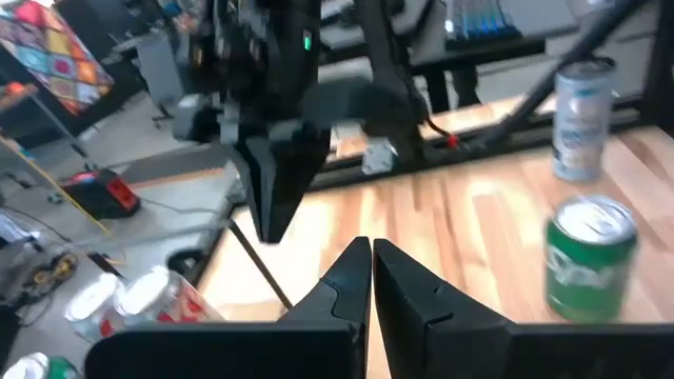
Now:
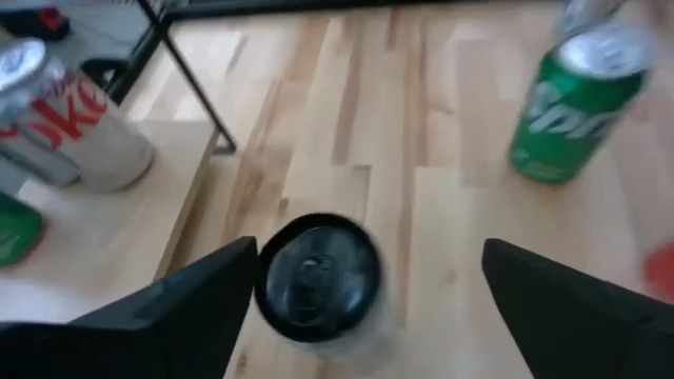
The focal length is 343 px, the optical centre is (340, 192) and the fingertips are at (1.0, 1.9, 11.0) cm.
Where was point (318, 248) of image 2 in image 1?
out of view
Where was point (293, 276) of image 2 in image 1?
out of view
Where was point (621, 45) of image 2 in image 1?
[607, 213]
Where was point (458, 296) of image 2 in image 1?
out of view
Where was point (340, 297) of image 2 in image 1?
out of view
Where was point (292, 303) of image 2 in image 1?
out of view
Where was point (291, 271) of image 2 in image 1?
out of view
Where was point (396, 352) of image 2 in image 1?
out of view
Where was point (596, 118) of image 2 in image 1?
[608, 272]
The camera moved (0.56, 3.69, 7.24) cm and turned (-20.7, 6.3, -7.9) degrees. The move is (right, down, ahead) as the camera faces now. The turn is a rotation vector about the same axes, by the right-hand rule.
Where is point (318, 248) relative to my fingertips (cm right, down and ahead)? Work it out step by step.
Match in image 1: out of view, so can't triangulate
Depth by eye ~ 14.5 cm
Right of the camera = (x - centre x) * depth / focal length = (318 - 340) * 14.5 / 343 = -0.9 cm
Down from the camera = (y - centre y) * depth / focal length = (248 - 192) * 14.5 / 343 = 2.4 cm
From the fingertips = (right, down, depth) - fingertips = (-0.9, 2.4, 14.5) - (1.0, 1.9, 11.0) = (-1.9, 0.5, 3.5) cm
Between the fingers? no
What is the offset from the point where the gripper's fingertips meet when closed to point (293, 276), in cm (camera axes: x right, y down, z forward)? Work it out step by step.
Match in image 1: out of view, so can't triangulate
Depth by eye ~ 14.0 cm
Right of the camera = (x - centre x) * depth / focal length = (293 - 340) * 14.0 / 343 = -1.9 cm
Down from the camera = (y - centre y) * depth / focal length = (276 - 192) * 14.0 / 343 = 3.4 cm
From the fingertips = (right, down, depth) - fingertips = (-1.9, 3.4, 14.0) - (1.0, 1.9, 11.0) = (-2.9, 1.5, 3.0) cm
Between the fingers? no
